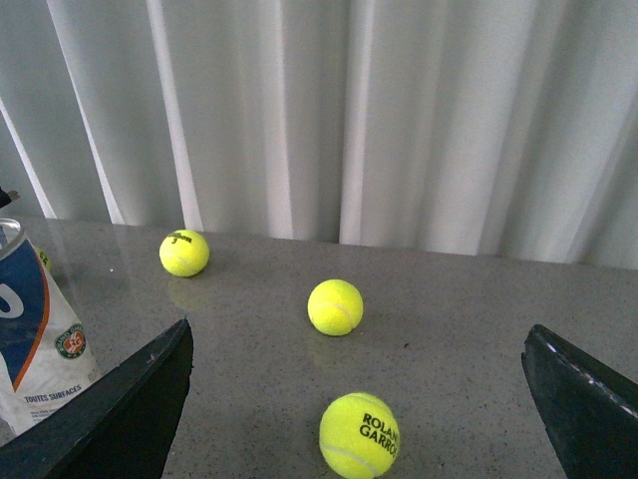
Operator: The can @ (x=35, y=340) from the surface at (x=150, y=180), distance, in mm? Roughly is fine.
Robot: 507 mm
Operator: I need to know: is the surface at (x=141, y=137) nearer the camera than the can @ (x=35, y=340) is? Return a boolean.
Robot: false
Operator: I want to know how far the surface at (x=473, y=308) is from the camera. Use mm. Roughly is fine.
Robot: 544 mm
Operator: Of the surface at (x=194, y=22) and the surface at (x=623, y=430), is the latter farther from the camera? Return a boolean.
Robot: false
Operator: I'd like to know which is nearer the camera: the surface at (x=618, y=173) or the surface at (x=150, y=180).
Robot: the surface at (x=618, y=173)
